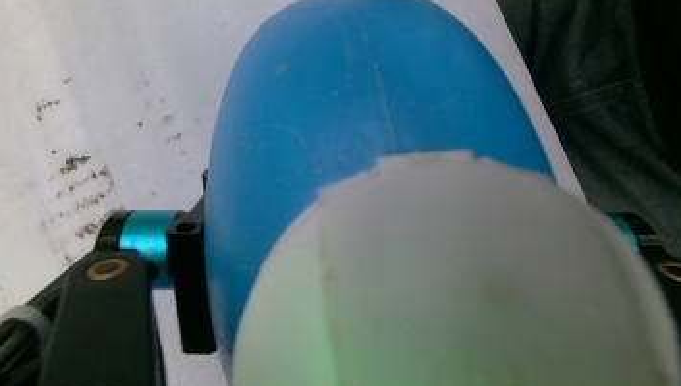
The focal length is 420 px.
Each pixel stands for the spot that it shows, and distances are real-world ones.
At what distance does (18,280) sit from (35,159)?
2.55 inches

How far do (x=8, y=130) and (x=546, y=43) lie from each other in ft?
1.186

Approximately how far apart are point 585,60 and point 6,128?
0.377 m

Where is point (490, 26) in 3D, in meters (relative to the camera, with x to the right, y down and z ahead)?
(0.082, -0.091, 0.227)

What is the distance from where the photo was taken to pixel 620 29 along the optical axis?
0.966 feet

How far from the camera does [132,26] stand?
217 mm

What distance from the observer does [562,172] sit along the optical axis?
0.229m

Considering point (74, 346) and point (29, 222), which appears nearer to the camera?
point (74, 346)

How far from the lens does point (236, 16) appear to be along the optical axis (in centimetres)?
21.9

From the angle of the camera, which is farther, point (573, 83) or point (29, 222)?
point (573, 83)

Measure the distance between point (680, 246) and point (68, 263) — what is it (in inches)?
15.30

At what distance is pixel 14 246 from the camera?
0.710ft

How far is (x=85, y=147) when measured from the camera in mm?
217

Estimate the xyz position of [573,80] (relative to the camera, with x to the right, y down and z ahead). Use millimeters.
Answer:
(176, -85, 316)

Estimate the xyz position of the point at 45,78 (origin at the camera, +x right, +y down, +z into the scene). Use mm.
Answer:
(-157, -61, 215)

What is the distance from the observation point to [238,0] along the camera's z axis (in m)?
0.219

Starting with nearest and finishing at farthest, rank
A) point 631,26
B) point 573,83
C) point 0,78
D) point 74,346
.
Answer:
point 74,346 → point 0,78 → point 631,26 → point 573,83

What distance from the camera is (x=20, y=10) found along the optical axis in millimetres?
214

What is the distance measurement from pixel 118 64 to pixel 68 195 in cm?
7.4

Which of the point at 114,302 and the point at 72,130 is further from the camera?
the point at 72,130

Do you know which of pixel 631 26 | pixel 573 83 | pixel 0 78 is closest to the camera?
pixel 0 78

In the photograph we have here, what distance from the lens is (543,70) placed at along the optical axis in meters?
0.331

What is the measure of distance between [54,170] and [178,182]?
0.066m
